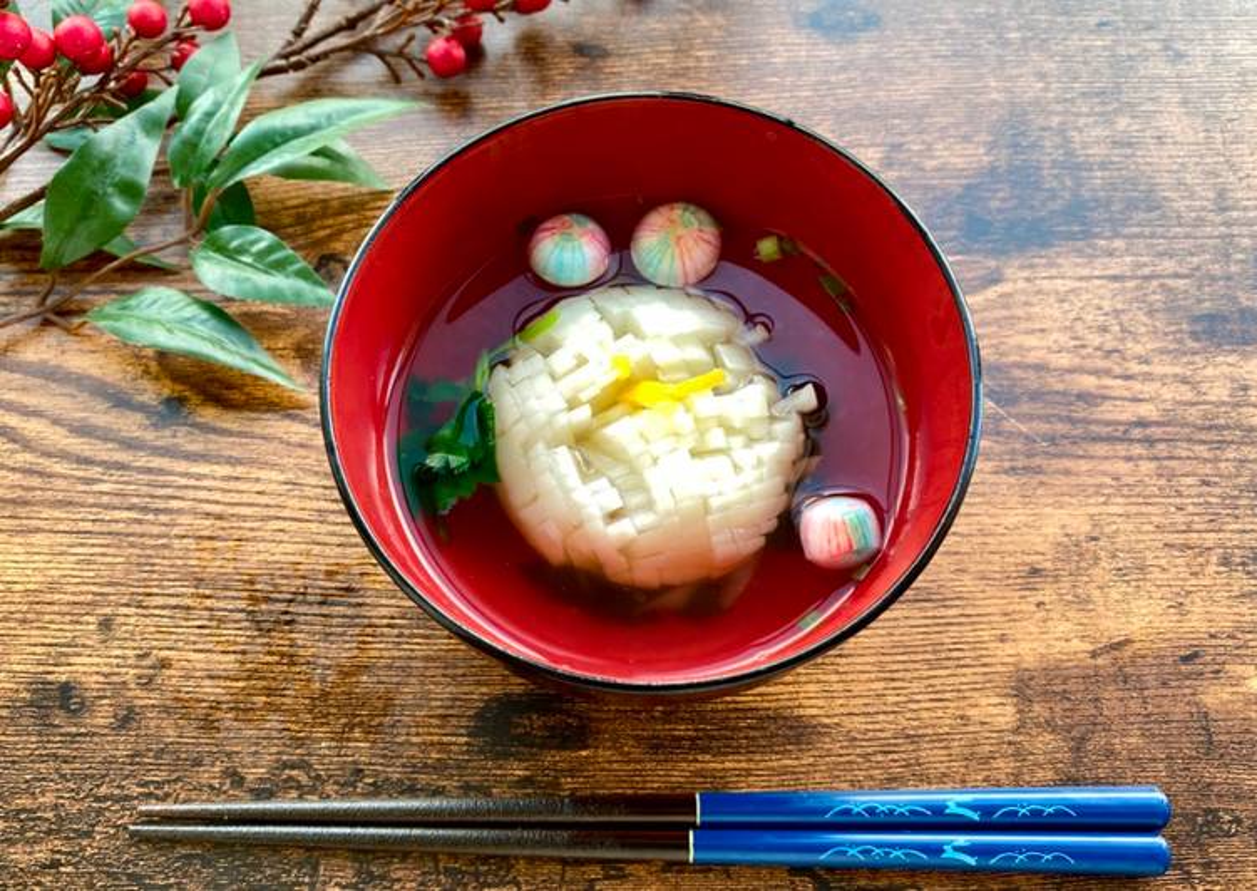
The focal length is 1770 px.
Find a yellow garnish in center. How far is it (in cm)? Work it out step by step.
Position in the image: (672, 391)
Endpoints: (620, 399), (725, 375)
Apparent size = sqrt((725 - 620)^2 + (399 - 375)^2) = 108 px
Physical size ≈ 2.2 cm
Distance from the camera = focal length * physical size / apparent size = 1770 * 2.2 / 108 = 36.1 cm
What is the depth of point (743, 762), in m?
0.356
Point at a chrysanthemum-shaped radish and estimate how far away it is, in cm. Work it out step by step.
Position in the image: (643, 436)
Endpoints: (509, 355), (777, 520)
Apparent size = sqrt((777 - 509)^2 + (520 - 355)^2) = 315 px
Physical size ≈ 6.4 cm
Distance from the camera = focal length * physical size / apparent size = 1770 * 6.4 / 315 = 36.0 cm
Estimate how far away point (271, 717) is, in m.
0.357
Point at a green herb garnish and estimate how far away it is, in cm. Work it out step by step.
Position in the image: (461, 434)
Endpoints: (419, 508), (556, 309)
Apparent size = sqrt((556 - 419)^2 + (508 - 309)^2) = 242 px
Physical size ≈ 5.0 cm
Distance from the camera = focal length * physical size / apparent size = 1770 * 5.0 / 242 = 36.6 cm
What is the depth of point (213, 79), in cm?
39.3
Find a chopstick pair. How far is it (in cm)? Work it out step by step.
Position in the image: (725, 828)
Endpoints: (131, 828), (1160, 828)
Apparent size = 1160 - 131 = 1029 px
Physical size ≈ 20.1 cm
Distance from the camera = focal length * physical size / apparent size = 1770 * 20.1 / 1029 = 34.6 cm
